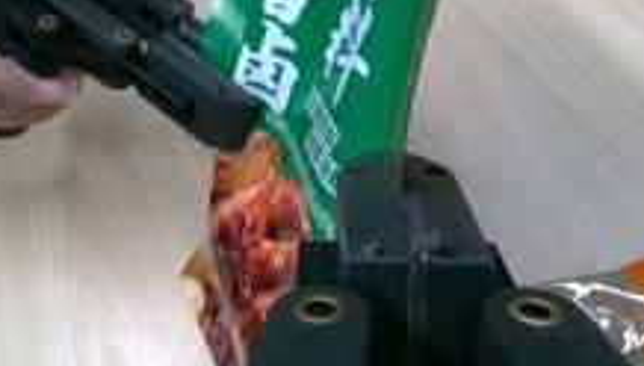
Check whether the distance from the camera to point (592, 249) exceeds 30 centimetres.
no
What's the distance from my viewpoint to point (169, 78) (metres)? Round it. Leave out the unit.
0.21
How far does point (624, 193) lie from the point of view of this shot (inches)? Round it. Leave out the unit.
10
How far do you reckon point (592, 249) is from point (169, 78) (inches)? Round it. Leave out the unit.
6
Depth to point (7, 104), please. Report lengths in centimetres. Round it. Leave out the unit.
26
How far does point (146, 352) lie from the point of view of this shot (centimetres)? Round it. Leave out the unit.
26
